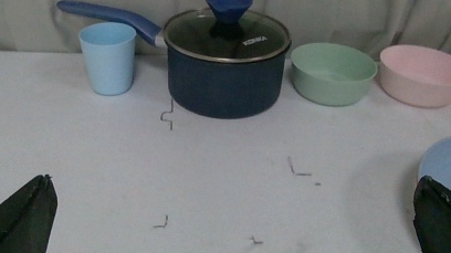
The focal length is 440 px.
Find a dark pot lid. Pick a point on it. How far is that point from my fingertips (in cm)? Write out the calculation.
Where the fingertips would meet: at (223, 180), depth ≈ 10.2 cm
Dark pot lid: at (193, 33), depth ≈ 57.7 cm
Ahead = object depth - fingertip depth = 57.7 - 10.2 = 47.5 cm
Right of the fingertips ≈ 0.3 cm
Down from the fingertips ≈ -9.1 cm
Distance = √(ahead² + right² + down²) = √(47.5² + 0.3² + (-9.1)²) = 48.4 cm
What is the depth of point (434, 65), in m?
0.664
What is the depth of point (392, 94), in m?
0.636
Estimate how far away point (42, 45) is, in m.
0.725
